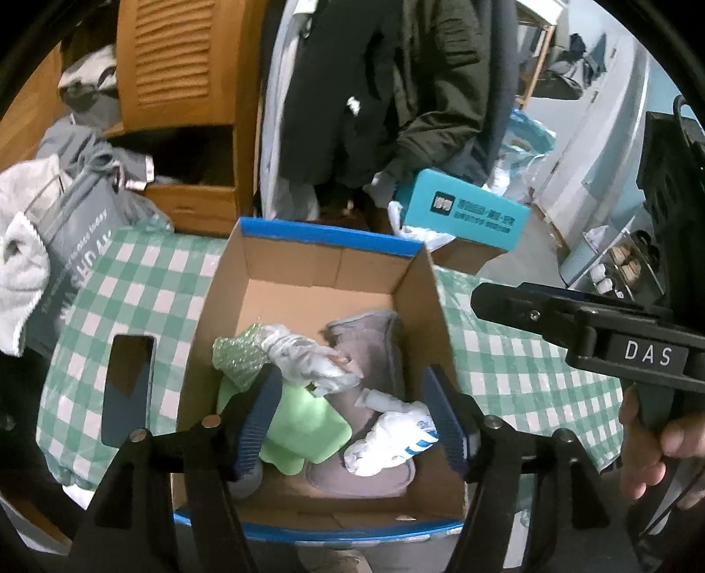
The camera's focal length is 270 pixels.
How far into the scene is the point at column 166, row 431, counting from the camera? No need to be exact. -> The depth is 24 cm.
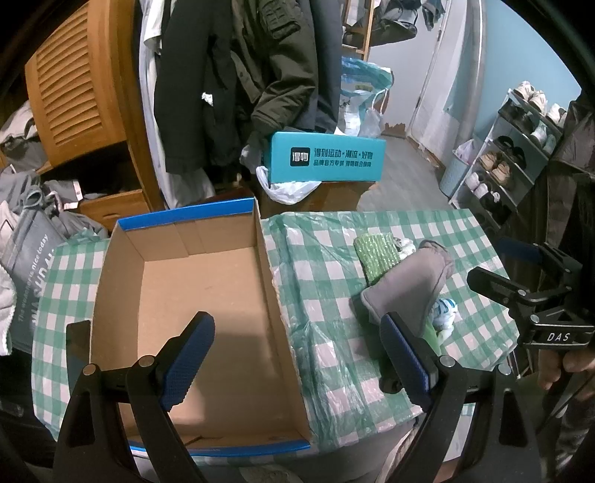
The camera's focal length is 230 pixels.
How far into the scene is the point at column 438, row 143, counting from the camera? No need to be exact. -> The depth is 143 cm.
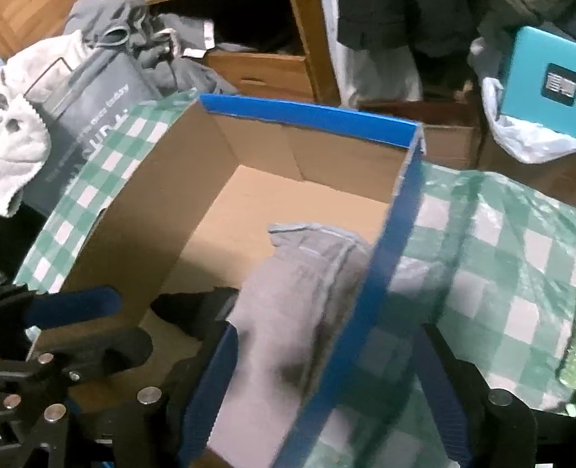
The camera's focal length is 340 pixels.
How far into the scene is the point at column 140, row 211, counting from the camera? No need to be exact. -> The depth is 31 cm.
